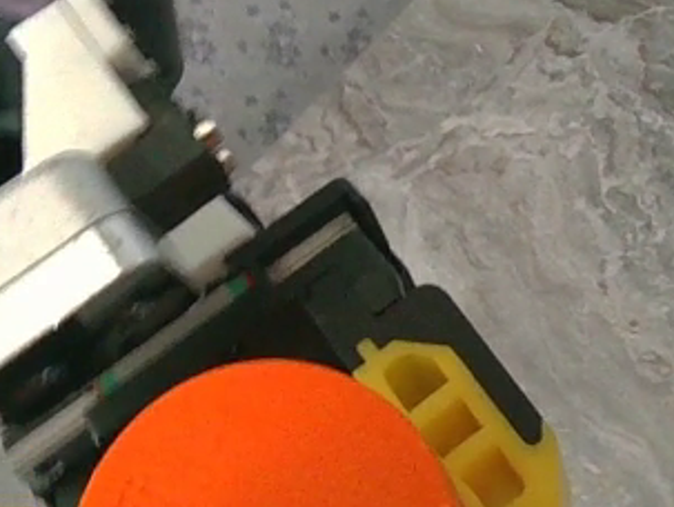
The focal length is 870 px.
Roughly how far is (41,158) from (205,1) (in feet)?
2.200

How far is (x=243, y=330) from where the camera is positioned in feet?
0.621

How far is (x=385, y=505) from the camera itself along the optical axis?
10.6cm

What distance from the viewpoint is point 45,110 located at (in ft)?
0.477

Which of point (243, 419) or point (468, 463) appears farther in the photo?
point (468, 463)

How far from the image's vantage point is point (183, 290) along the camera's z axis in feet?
0.631

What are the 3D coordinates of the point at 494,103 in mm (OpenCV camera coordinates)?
(121, -115, 658)

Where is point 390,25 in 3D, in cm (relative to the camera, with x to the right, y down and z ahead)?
(5.5, -23.3, 87.7)

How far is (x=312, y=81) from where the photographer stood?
2.829ft

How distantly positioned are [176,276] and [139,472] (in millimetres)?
83

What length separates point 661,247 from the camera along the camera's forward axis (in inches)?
19.83

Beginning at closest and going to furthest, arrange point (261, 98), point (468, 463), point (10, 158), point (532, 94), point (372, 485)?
point (372, 485) < point (468, 463) < point (10, 158) < point (532, 94) < point (261, 98)

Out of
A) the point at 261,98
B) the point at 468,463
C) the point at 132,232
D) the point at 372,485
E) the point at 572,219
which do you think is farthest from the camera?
the point at 261,98

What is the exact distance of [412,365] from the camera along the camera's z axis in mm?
176

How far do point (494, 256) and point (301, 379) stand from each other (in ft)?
1.544

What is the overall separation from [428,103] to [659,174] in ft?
0.740

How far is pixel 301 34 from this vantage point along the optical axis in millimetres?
835

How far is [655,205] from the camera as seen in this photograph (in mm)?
523

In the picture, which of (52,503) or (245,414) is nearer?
(245,414)

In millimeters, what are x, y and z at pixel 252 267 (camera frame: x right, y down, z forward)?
(-18, 3, 194)

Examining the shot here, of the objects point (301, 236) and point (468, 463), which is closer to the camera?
point (468, 463)

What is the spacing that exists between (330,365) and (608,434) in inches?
12.07

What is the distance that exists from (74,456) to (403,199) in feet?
1.587
